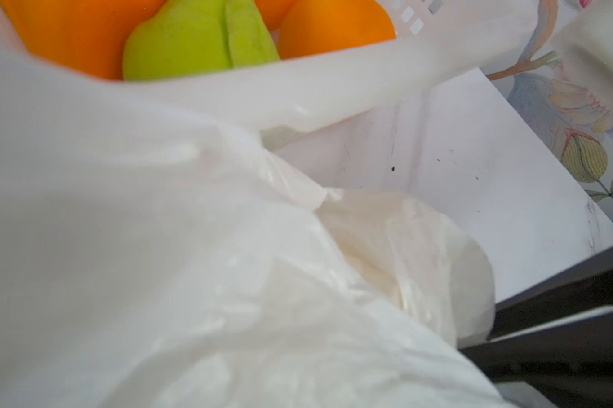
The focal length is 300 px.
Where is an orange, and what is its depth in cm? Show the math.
Position in the image: (335, 19)
Endpoints: (281, 25), (381, 7)
Apparent size = √((381 - 281)² + (25 - 7)²) = 102 px
True size ≈ 6.4 cm
Distance from the camera = focal length × true size / apparent size = 300 × 6.4 / 102 = 18.8 cm
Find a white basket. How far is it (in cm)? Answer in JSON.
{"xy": [461, 11], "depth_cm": 18.3}
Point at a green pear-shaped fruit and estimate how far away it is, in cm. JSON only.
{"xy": [206, 32], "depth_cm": 11.5}
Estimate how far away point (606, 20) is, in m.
0.073
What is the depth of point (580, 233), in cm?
31.6
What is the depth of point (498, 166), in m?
0.302
